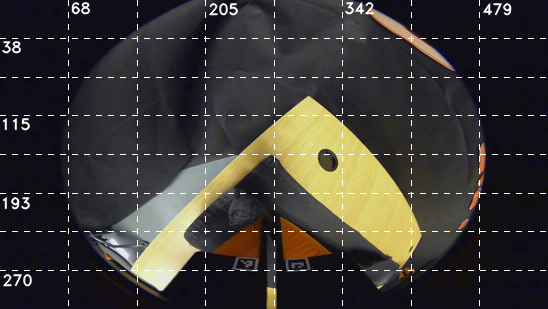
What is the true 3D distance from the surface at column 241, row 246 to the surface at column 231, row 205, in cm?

9.8 centimeters.

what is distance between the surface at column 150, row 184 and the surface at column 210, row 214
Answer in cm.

73.0 centimeters.

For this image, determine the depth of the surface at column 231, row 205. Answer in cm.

17.5 centimeters.

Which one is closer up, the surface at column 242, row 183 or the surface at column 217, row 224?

The surface at column 217, row 224.

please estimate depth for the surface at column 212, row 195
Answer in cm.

18.8 centimeters.

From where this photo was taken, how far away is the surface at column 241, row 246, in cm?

8.3 centimeters.

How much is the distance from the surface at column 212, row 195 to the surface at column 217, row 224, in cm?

5.0 centimeters.

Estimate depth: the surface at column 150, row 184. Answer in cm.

56.0 centimeters.

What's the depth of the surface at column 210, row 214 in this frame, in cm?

16.5 centimeters.

